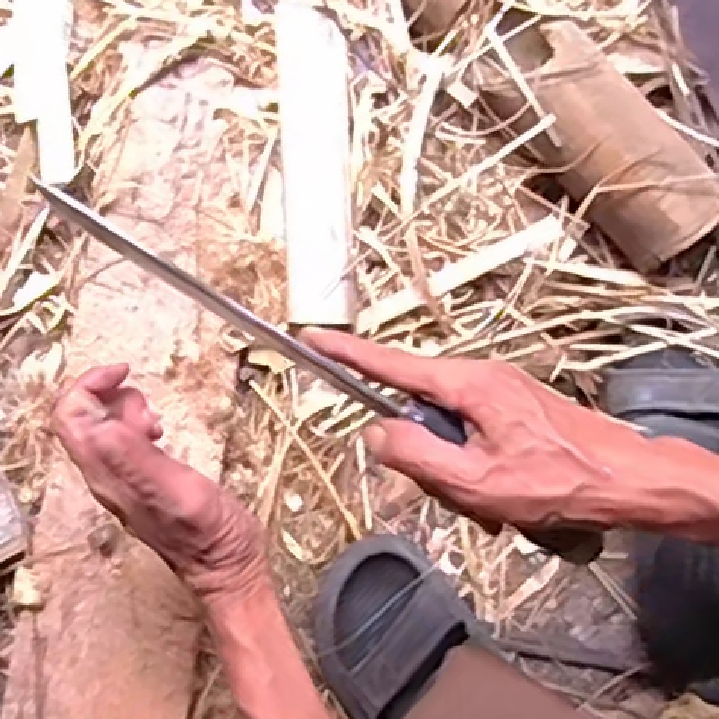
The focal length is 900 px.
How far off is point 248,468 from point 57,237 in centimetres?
23.0

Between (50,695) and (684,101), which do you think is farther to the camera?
(684,101)

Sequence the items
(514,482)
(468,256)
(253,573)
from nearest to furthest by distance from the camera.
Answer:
1. (514,482)
2. (253,573)
3. (468,256)

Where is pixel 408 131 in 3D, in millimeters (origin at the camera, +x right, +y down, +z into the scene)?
(34, -166, 653)

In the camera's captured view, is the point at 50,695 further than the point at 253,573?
Yes

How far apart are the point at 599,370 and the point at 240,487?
27.7 cm

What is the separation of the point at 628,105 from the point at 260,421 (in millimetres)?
348

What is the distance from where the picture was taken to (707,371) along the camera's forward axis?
676 millimetres

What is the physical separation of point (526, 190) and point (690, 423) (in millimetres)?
206

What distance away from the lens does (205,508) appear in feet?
1.39

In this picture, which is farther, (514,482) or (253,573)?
(253,573)

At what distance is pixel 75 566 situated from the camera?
2.003ft

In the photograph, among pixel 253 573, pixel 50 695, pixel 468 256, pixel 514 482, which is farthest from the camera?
pixel 468 256

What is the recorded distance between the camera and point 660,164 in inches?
25.86

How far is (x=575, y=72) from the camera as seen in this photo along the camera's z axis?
25.60 inches

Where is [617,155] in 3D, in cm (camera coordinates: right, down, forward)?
(18.2, -14.5, 65.3)

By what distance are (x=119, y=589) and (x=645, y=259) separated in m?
0.45

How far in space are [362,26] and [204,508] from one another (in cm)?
41.3

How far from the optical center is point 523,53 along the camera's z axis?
68.4 centimetres

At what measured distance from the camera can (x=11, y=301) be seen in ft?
2.18

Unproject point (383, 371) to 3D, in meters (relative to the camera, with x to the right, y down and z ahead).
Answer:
(0.011, 0.005, 0.428)

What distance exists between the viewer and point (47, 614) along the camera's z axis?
1.969ft

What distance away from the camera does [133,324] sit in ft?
2.05
